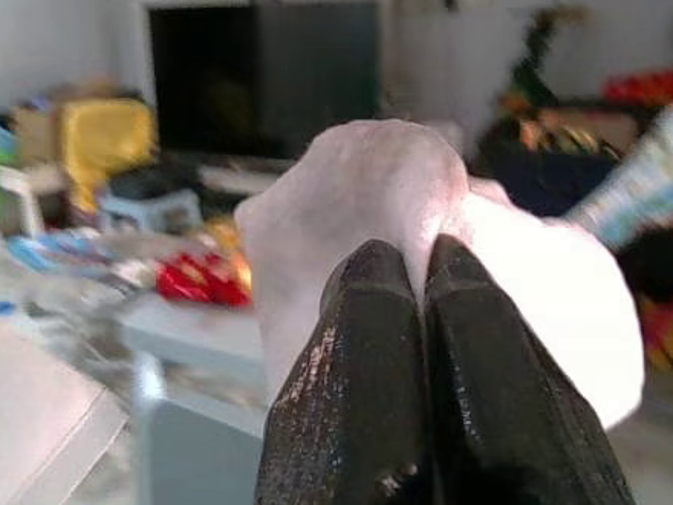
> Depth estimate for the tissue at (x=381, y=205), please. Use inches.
~4.2 in
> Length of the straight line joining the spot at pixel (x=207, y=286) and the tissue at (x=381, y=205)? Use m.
~0.990 m
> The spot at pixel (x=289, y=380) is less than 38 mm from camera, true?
No
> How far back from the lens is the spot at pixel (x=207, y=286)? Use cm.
~106.7 cm
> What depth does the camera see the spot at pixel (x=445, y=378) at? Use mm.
~66 mm
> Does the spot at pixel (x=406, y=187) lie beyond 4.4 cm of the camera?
Yes
